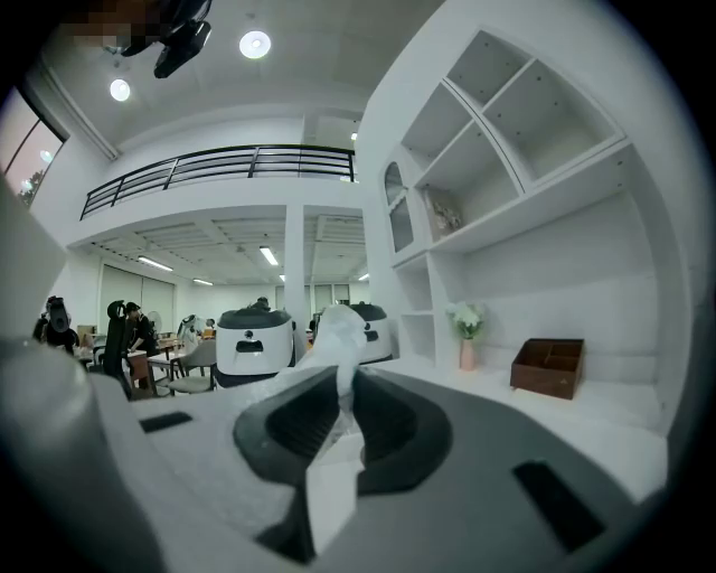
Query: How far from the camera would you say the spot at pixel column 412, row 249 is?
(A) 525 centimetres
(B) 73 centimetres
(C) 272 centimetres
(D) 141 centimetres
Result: (B) 73 centimetres
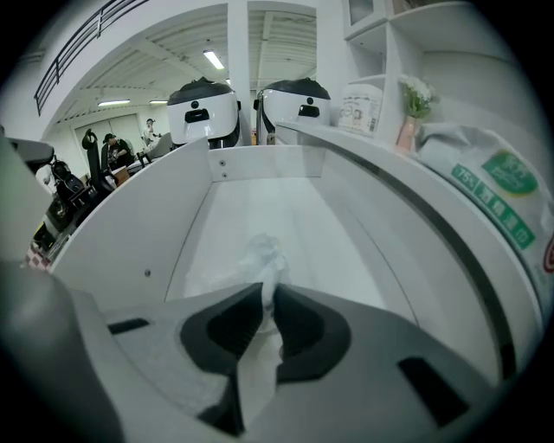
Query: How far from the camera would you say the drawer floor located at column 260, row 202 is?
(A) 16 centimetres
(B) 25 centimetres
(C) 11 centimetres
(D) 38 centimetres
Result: (B) 25 centimetres
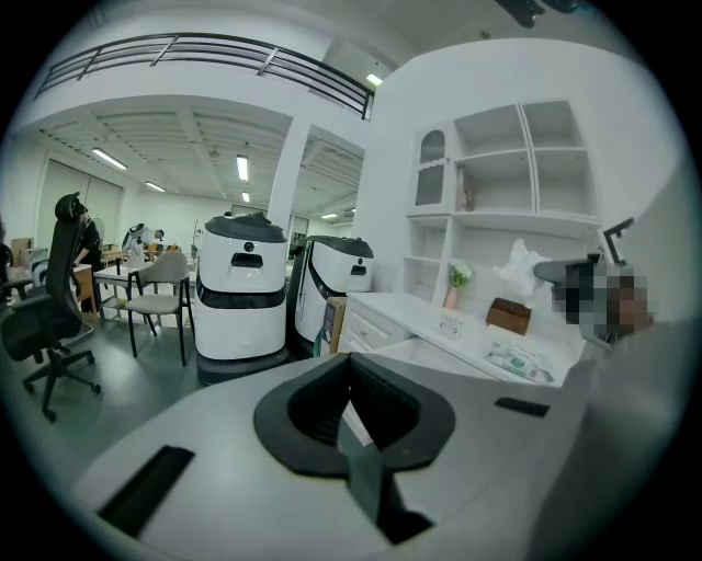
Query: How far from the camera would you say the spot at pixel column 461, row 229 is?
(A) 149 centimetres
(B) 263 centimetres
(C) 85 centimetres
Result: (C) 85 centimetres
